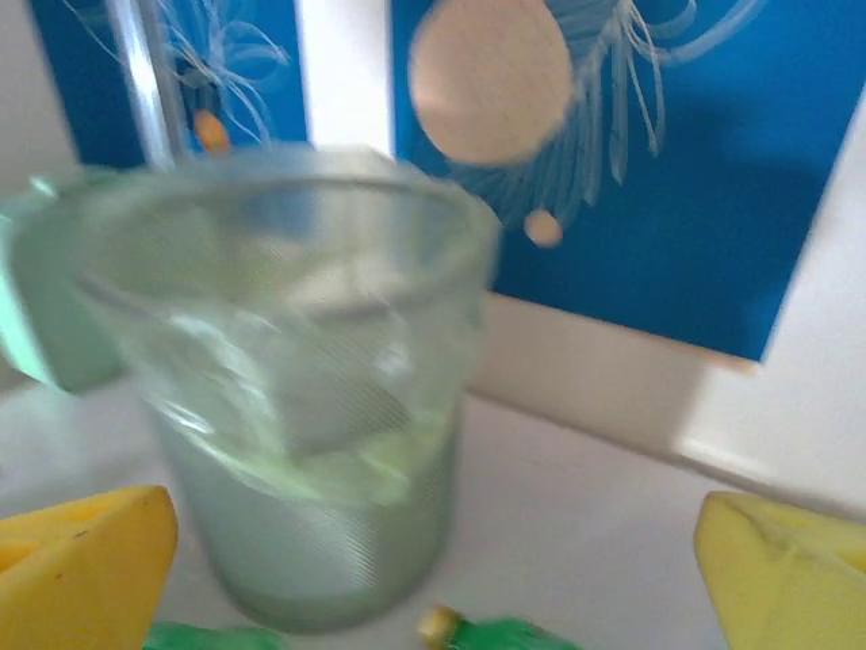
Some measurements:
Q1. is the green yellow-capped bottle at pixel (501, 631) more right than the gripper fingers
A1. yes

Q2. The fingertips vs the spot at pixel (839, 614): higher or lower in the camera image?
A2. higher

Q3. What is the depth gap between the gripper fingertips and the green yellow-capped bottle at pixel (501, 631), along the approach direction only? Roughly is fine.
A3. ~15 cm

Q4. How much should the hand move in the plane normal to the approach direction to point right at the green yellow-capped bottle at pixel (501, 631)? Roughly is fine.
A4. right by 4 cm / down by 26 cm

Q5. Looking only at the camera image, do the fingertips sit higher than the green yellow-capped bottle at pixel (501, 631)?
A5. yes

